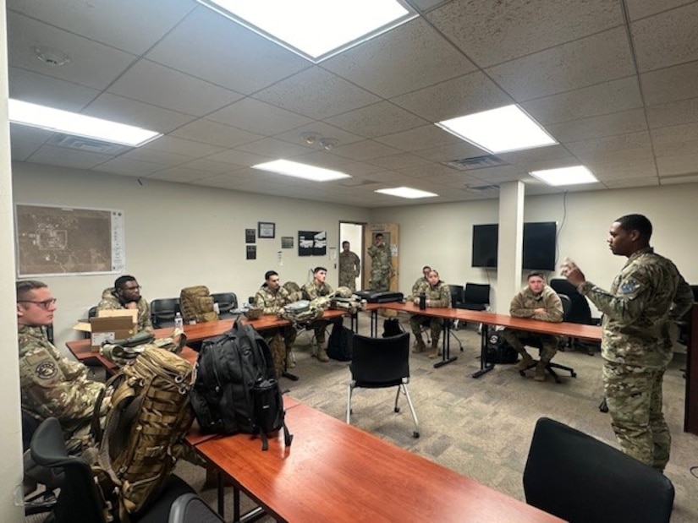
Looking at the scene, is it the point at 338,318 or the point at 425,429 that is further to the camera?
the point at 338,318

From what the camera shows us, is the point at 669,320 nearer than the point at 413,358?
Yes

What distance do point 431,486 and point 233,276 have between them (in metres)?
5.39

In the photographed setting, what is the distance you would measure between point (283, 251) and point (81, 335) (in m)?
3.34

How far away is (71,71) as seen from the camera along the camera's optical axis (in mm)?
1953

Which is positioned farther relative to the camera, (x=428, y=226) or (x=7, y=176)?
(x=428, y=226)

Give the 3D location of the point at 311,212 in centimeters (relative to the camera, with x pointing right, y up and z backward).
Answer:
(-77, 102, -729)

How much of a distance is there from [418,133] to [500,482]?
8.69 ft

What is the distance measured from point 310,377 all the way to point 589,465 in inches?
132

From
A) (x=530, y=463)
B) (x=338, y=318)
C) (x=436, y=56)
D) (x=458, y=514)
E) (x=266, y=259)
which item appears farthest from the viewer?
(x=266, y=259)

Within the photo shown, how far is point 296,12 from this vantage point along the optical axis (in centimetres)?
149

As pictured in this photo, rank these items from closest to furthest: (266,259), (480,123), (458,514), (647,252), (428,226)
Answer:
(458,514), (647,252), (480,123), (266,259), (428,226)

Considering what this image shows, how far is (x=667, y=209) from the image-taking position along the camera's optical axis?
200 inches

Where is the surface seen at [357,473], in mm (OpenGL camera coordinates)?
(31, -769, -1275)

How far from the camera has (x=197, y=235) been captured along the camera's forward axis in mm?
5586

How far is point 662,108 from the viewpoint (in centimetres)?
236

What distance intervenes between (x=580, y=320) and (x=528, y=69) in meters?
4.53

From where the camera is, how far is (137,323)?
10.8ft

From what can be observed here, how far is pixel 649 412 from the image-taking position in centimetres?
208

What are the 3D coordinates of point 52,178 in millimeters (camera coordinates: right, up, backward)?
(-3545, 992, -4215)

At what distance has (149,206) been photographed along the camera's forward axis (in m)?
5.04

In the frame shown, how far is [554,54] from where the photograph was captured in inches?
68.5

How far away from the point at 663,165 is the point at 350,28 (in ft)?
13.6
